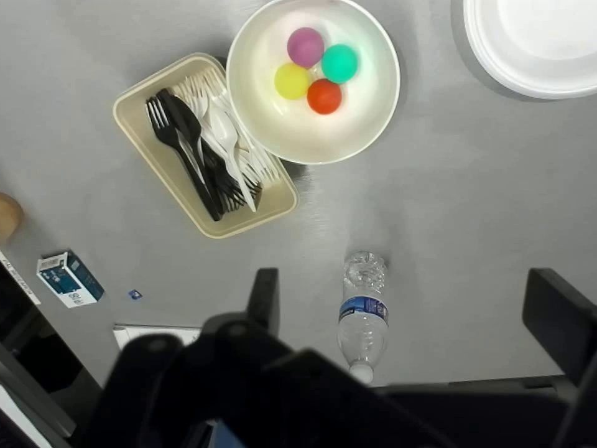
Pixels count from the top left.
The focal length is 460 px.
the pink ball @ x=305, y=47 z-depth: 47.1 cm
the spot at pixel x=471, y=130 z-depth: 53.8 cm
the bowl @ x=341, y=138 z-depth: 51.9 cm
